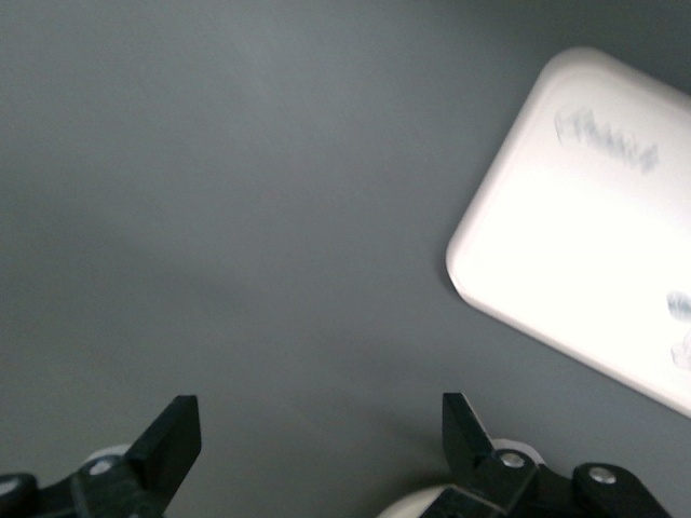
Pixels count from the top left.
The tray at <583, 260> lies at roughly 0.354 metres from the camera.
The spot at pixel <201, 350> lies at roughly 0.392 metres from the camera.
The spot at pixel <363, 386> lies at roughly 0.386 metres from the camera.
